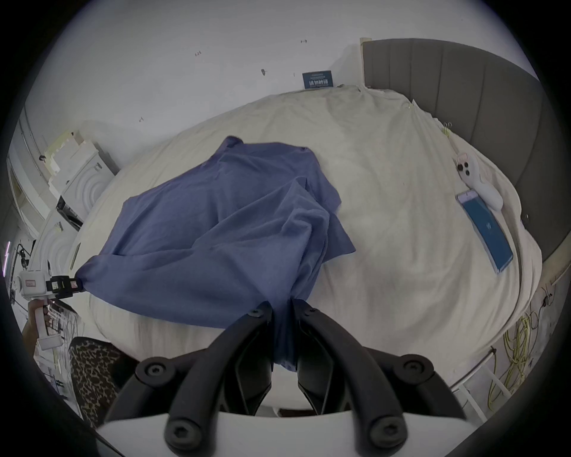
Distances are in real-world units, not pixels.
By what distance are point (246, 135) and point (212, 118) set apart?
677 millimetres

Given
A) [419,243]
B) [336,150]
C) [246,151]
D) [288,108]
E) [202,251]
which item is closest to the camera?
[419,243]

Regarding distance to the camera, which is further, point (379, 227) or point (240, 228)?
point (240, 228)

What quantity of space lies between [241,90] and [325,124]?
0.82 metres

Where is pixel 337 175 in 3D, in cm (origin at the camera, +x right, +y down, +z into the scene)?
(8.7, -9.1, 26.8)

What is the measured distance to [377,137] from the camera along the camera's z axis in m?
0.30

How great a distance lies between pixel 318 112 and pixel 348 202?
0.38 m

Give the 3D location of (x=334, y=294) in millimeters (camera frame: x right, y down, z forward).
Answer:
(53, 72, 173)

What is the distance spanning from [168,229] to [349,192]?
328mm

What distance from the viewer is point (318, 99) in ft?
1.78

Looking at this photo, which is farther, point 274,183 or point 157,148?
point 157,148

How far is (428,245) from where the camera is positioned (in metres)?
0.17

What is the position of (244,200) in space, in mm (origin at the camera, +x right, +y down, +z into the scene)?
(-67, -45, 263)

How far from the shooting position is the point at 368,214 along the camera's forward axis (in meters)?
0.21

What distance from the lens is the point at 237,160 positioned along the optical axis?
329 millimetres

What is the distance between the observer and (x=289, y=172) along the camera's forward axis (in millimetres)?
284

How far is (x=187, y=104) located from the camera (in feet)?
2.64

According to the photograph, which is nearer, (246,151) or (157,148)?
(246,151)

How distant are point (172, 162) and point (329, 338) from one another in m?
0.69

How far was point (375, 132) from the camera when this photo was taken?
0.31 metres

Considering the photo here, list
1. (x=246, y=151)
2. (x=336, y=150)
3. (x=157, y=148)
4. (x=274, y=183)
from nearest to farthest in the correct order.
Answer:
(x=274, y=183), (x=336, y=150), (x=246, y=151), (x=157, y=148)

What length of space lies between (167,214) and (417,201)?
45.9cm

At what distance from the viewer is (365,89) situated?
53.7cm
